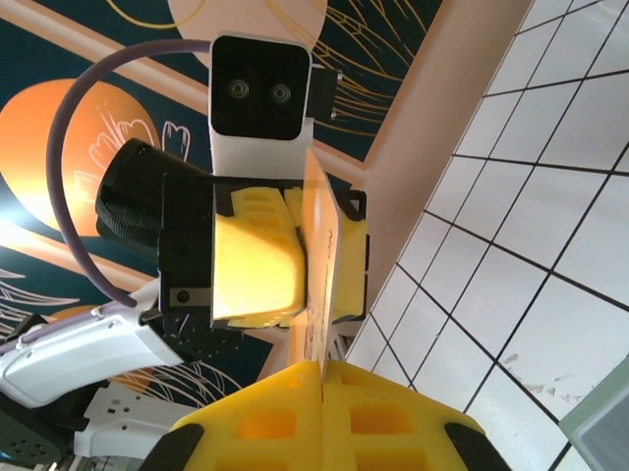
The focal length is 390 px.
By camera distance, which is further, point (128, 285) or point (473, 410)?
point (128, 285)

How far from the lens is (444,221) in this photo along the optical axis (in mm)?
570

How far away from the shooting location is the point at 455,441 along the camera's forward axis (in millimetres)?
58

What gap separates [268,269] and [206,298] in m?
0.086

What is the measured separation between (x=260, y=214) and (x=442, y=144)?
62.2 cm

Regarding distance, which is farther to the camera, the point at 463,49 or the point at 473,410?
the point at 463,49

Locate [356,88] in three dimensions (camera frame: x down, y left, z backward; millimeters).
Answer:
(-257, -72, -660)

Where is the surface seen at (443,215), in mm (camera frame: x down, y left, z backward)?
(-36, -193, -578)

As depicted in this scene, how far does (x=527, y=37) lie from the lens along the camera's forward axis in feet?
1.825

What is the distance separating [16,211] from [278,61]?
686 mm

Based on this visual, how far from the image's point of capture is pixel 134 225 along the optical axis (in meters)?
0.244

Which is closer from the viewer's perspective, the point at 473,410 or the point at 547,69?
the point at 473,410

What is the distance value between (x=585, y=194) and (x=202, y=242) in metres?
0.350

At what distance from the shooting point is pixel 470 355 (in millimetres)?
409

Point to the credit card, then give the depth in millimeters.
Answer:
(320, 270), 88 millimeters

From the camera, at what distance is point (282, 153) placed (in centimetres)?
18.4

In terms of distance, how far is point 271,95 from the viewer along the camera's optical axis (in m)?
0.171

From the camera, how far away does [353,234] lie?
12.4cm
